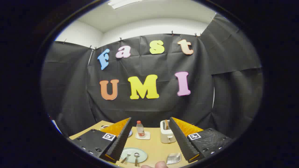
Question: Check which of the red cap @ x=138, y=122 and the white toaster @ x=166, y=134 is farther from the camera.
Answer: red cap

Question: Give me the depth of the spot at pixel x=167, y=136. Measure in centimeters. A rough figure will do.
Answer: 39

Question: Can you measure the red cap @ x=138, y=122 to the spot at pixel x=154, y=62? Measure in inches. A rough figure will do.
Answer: 29

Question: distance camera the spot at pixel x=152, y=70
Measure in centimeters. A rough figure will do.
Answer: 86

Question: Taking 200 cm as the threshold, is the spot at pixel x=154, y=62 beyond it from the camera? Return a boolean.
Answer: false

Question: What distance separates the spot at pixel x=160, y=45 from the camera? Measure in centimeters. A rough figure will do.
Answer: 88

